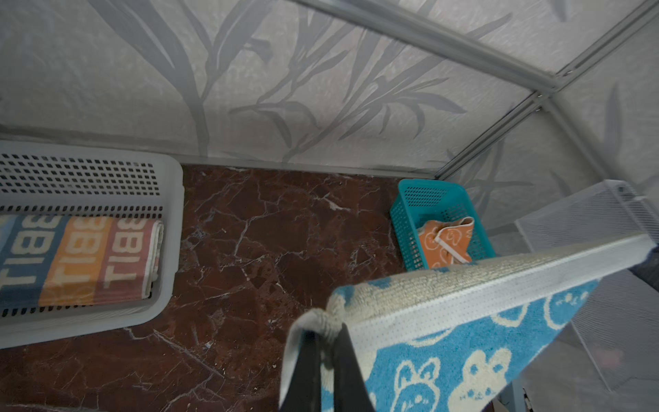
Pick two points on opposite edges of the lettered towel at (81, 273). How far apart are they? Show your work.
Real size ≈ 13.9 cm
Opposite edges: (81, 217), (81, 305)
Apparent size = 305 - 217 = 88 px
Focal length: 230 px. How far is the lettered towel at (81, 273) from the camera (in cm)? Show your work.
Depth = focal length · real size / apparent size = 230 · 13.9 / 88 = 36.3 cm
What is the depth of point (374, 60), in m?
0.462
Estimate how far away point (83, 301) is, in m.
0.365
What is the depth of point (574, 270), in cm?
15.7
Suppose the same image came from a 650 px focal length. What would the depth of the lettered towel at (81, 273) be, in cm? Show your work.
Depth = focal length · real size / apparent size = 650 · 13.9 / 88 = 102.7 cm
